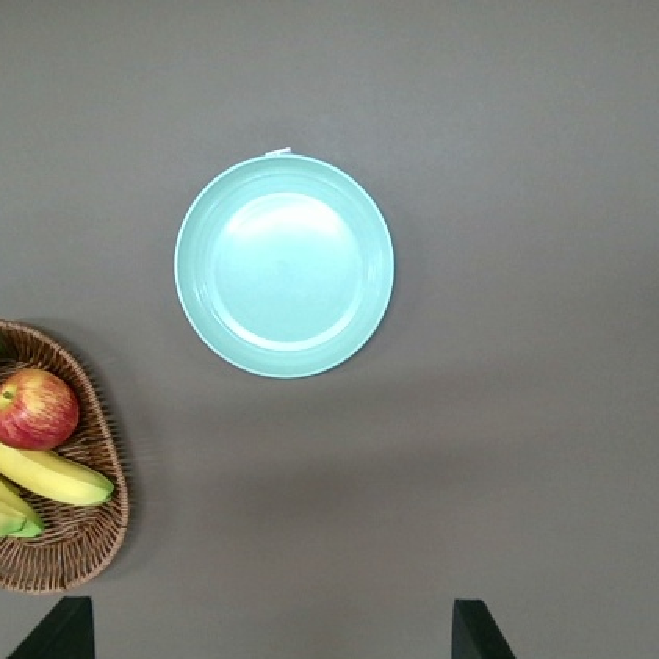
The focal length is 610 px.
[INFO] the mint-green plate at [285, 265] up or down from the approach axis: up
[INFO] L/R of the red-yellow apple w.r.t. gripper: left
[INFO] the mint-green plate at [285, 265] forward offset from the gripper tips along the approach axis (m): 0.413
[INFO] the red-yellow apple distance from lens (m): 0.534
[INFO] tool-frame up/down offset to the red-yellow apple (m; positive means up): 0.002
